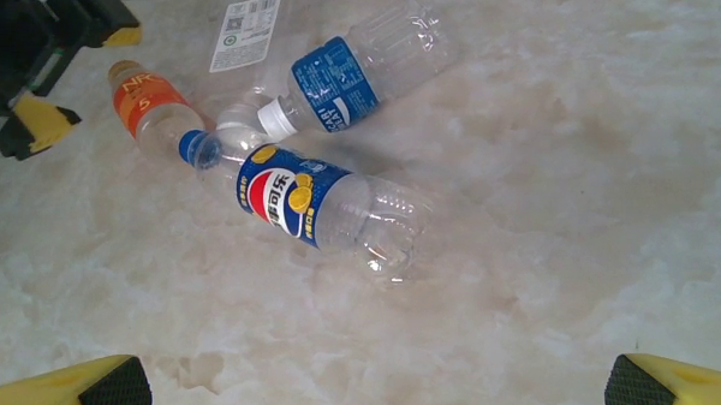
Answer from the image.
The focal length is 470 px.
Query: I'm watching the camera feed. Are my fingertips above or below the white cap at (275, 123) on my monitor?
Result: below
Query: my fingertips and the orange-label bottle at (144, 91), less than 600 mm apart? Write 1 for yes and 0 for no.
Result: 1
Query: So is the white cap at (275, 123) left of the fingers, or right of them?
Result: left
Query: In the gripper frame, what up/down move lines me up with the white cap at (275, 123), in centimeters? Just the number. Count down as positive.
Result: 3.4
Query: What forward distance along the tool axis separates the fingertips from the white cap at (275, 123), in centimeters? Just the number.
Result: 28.9
